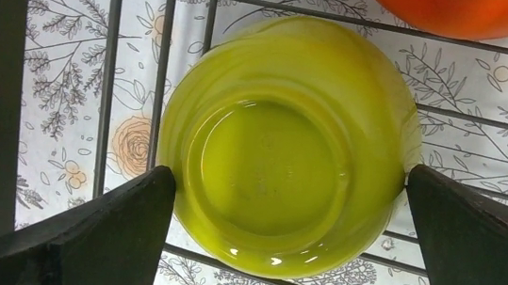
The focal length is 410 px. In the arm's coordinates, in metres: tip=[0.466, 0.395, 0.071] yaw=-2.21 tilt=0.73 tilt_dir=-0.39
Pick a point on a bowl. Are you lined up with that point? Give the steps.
Bowl: at (290, 140)
Going straight down, the gripper lands at: (291, 174)
Offset right in the picture ~ 0.003 m
Offset up in the picture ~ 0.015 m
Picture right, in the arm's axes = (cos(yaw), sin(yaw)) = (cos(-2.21), sin(-2.21)) = (-0.597, -0.803)
Picture up, in the arm's axes = (-sin(yaw), cos(yaw)) = (0.803, -0.597)
Move = offset right * picture right + offset up * picture up = 0.003 * (-0.597, -0.803) + 0.015 * (0.803, -0.597) = (0.010, -0.011) m
Goal = tip + move = (0.466, 0.395) + (0.010, -0.011) = (0.476, 0.384) m
Length of the move = sqrt(0.010**2 + (-0.011)**2) = 0.015 m
Lined up (within 0.02 m)? 0.015 < 0.02, so yes
